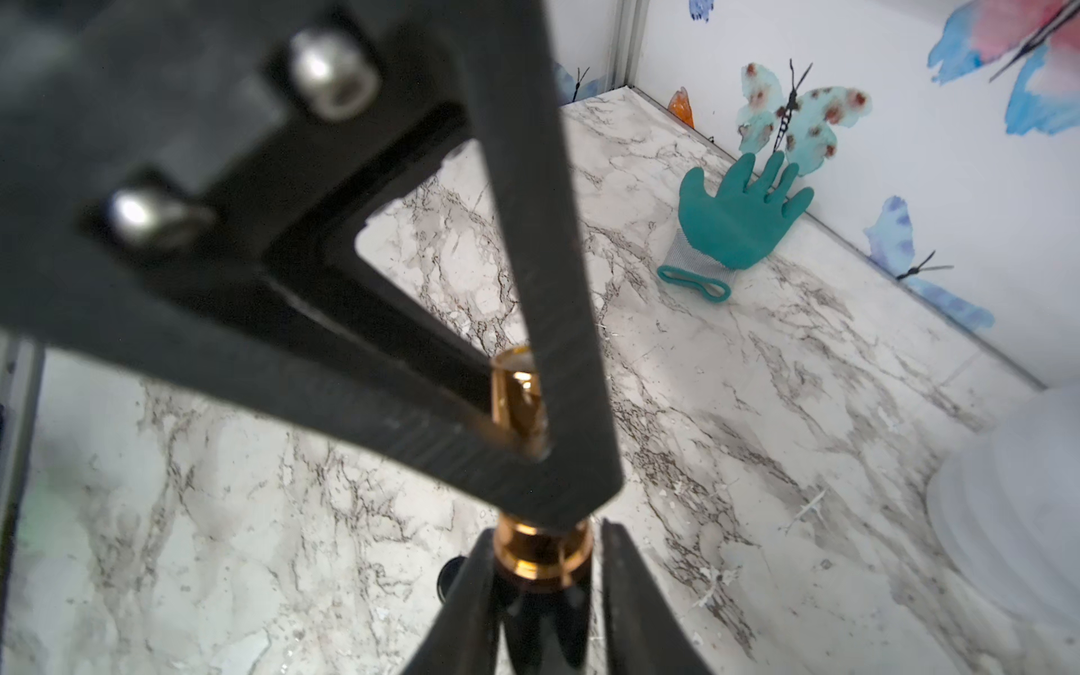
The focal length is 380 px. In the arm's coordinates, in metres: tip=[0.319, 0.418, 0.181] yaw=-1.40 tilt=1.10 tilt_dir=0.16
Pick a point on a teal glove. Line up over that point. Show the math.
Teal glove: at (737, 223)
Spot straight below the gripper: (537, 599)
Error right in the image ≈ 0.199 m
Error up in the image ≈ 0.302 m
Image right, in the arm's axes = (cos(yaw), sin(yaw)) = (cos(-1.40), sin(-1.40)) = (0.170, -0.985)
Image up, in the arm's axes = (-sin(yaw), cos(yaw)) = (0.985, 0.170)
Move = error right × image right + error up × image up = 0.199 × (0.170, -0.985) + 0.302 × (0.985, 0.170) = (0.331, -0.145) m
New position = tip + move = (0.319, 0.418) + (0.331, -0.145) = (0.650, 0.273) m
Length of the move = √(0.331² + (-0.145)²) = 0.361 m
Lined up already (within 0.02 m)? 0.361 ≥ 0.02, so no
